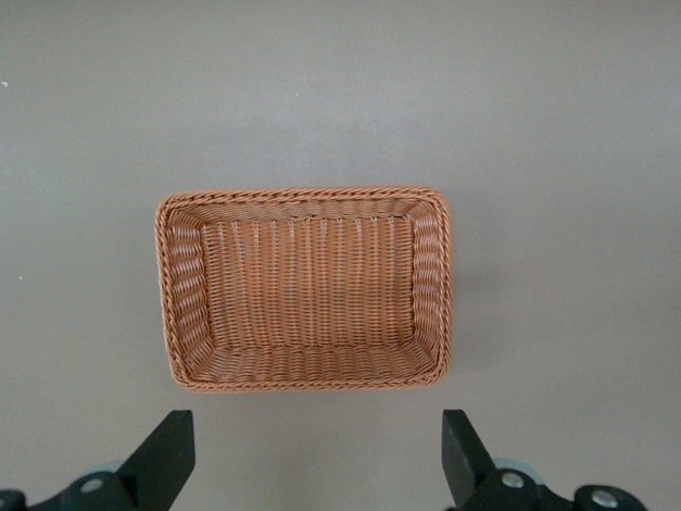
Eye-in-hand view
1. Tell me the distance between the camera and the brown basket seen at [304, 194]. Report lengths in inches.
18.9
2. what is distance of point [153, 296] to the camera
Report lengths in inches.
21.7
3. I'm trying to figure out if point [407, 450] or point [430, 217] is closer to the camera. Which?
point [430, 217]
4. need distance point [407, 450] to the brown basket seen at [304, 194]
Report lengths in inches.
14.9
